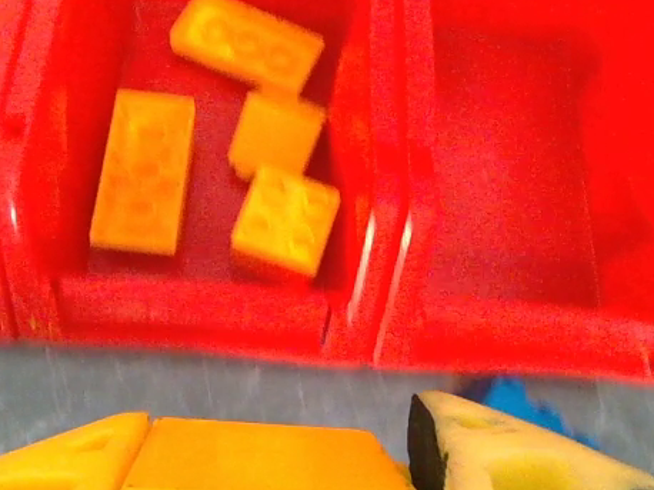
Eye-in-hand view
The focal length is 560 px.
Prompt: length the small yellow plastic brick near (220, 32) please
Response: 6.5 cm, roughly.

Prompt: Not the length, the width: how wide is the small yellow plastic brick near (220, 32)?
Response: It measures about 3.3 cm.

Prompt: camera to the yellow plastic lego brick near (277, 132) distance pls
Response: Roughly 22.7 cm from the viewpoint.

